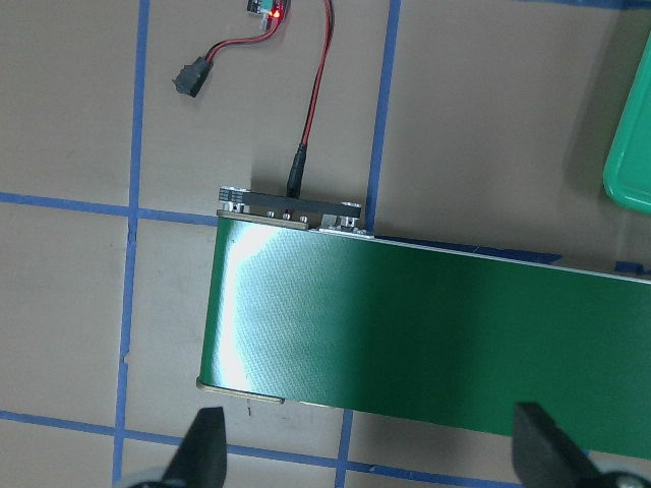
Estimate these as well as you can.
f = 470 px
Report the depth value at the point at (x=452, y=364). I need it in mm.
393 millimeters.
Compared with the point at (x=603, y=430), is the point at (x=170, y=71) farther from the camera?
Yes.
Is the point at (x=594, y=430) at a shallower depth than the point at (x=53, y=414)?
Yes.
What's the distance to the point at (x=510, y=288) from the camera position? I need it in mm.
383 millimeters.
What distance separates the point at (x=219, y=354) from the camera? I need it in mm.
407 millimeters.
